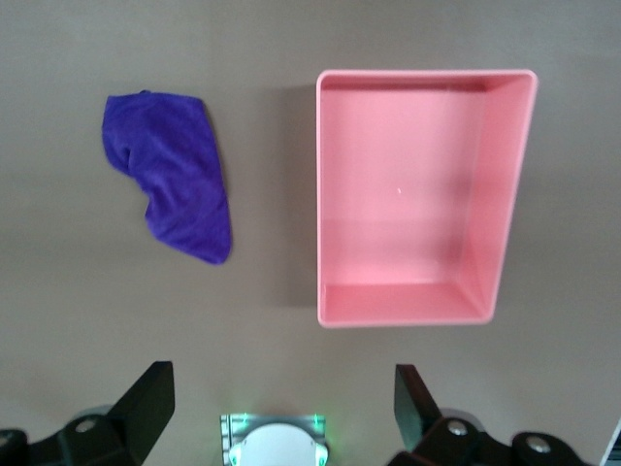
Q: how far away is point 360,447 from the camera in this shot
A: 0.737 m.
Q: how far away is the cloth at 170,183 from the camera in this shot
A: 0.505 m.
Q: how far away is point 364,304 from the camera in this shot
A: 0.550 m.
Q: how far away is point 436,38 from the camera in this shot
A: 0.476 m.
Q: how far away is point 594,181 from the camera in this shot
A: 0.550 m.
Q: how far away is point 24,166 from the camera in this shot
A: 0.522 m.
